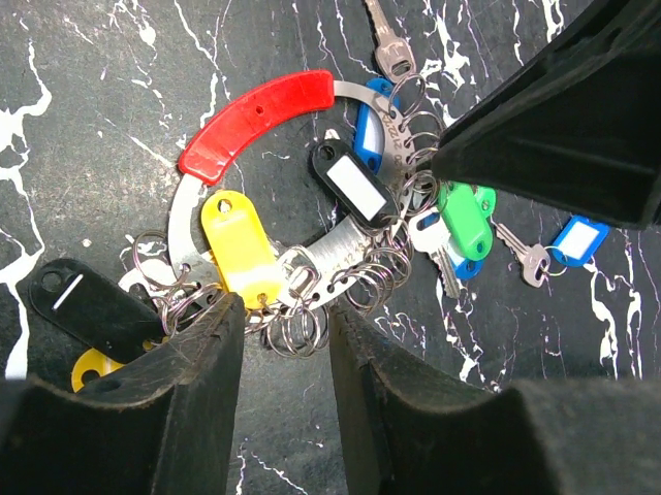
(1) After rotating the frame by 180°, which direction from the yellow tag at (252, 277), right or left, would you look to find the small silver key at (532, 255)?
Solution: left
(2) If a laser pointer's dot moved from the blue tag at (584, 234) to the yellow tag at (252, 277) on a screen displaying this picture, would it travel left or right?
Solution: left
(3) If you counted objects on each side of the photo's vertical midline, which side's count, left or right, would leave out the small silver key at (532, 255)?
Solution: left
